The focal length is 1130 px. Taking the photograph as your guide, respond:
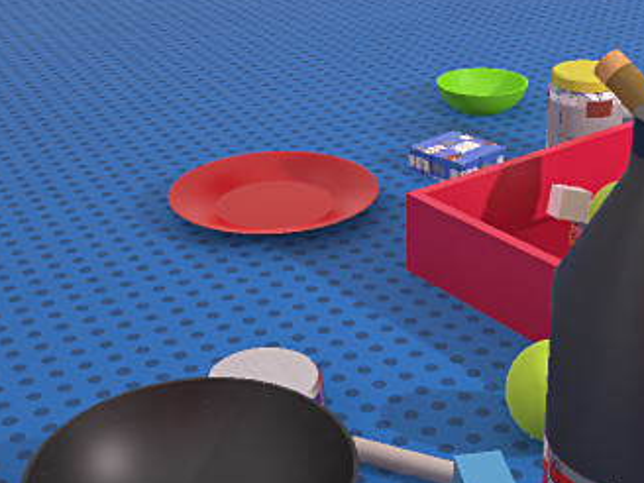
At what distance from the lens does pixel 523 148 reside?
1.275 meters

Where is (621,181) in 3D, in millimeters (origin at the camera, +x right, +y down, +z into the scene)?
(125, -25, 466)

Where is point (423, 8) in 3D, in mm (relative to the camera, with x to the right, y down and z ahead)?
(169, -388, 1864)

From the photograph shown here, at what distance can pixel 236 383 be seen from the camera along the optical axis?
744mm

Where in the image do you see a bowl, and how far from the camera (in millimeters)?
(482, 85), 1430 millimeters

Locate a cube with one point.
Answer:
(570,203)

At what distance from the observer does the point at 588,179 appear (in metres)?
1.103

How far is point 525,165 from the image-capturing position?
3.422ft

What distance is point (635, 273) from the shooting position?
0.452 meters

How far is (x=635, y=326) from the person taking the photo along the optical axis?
0.451m

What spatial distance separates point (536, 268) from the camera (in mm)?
866

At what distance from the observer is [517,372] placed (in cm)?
75.9
